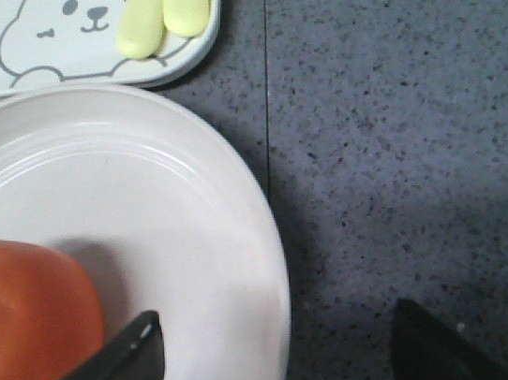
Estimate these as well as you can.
> Looking at the image, does the plate at pixel (106,175) sit to the right of the end effector? True or false?
false
> Please report the left/right offset of the orange at pixel (39,320) from the gripper. Use a full sentence.
The side-to-side move that centers the gripper on the orange at pixel (39,320) is 74 mm to the left.
> How far does the hand need to go straight ahead to be even with the orange at pixel (39,320)? Use a full sentence.
The forward distance from the fingertips along the approach axis to the orange at pixel (39,320) is 24 mm.
